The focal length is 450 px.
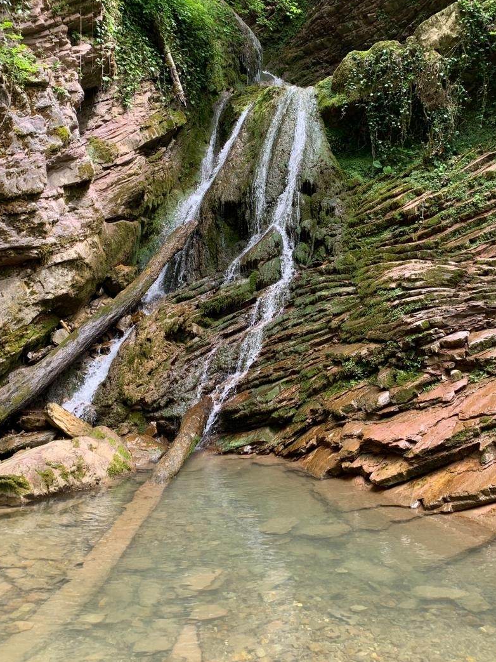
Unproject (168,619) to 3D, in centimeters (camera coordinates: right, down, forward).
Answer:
(-52, 188, 300)

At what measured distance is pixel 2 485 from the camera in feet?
18.7

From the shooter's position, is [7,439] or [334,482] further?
[7,439]

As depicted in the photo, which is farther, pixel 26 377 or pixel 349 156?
pixel 349 156

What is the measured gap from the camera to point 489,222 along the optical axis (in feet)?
28.2

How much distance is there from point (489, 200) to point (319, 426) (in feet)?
19.5

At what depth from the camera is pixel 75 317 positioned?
1049cm

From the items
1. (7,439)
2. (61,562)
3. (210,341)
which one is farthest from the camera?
(210,341)

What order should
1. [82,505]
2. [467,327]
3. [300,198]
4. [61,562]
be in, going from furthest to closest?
1. [300,198]
2. [467,327]
3. [82,505]
4. [61,562]

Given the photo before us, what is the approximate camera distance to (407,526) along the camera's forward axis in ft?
14.3

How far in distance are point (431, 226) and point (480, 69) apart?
5224 mm

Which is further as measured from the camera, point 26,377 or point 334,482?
point 26,377

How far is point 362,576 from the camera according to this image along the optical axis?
344 centimetres

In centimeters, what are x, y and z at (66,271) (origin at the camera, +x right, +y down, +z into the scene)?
(-393, -129, 980)

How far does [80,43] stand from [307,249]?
695cm

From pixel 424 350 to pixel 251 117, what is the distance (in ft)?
36.2

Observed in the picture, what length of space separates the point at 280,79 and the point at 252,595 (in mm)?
21473

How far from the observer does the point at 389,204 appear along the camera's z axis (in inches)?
412

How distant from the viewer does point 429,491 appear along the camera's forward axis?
4.86m

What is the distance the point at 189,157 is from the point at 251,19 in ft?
42.4

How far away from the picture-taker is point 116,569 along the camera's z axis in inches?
148

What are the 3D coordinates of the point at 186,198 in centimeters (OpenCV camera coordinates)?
(-188, -410, 1380)

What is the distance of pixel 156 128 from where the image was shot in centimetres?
1262
